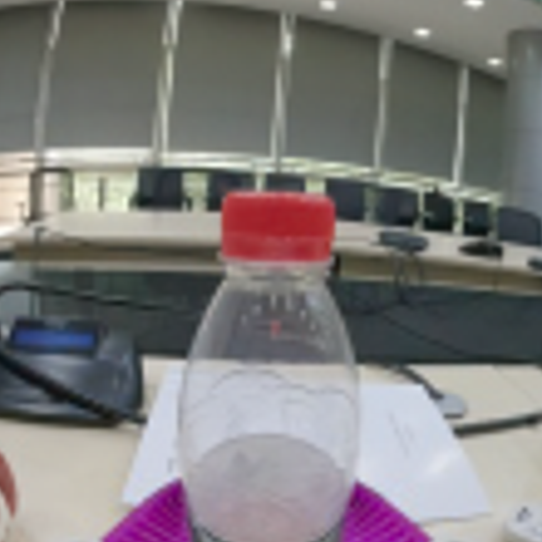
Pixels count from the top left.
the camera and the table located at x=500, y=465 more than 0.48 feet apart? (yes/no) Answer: yes
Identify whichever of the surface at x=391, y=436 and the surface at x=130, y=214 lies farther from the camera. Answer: the surface at x=130, y=214
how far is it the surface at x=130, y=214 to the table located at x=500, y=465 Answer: 6.9 feet
